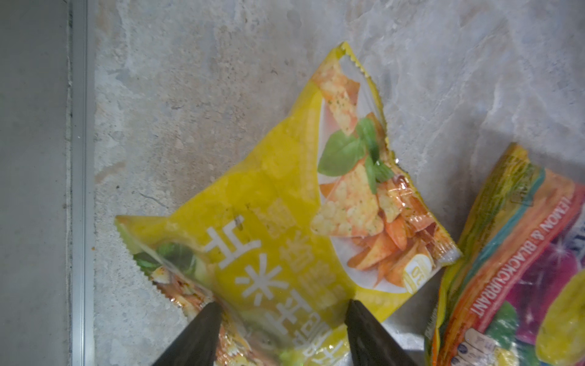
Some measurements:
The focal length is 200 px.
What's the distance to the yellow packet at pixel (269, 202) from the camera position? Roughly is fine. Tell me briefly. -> 70 millimeters or so.
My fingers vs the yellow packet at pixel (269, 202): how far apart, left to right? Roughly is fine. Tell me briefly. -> 5 millimeters left or so.
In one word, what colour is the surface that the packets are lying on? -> Grey
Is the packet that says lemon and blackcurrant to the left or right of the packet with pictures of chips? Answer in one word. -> Right
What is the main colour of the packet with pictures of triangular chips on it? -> Bright yellow
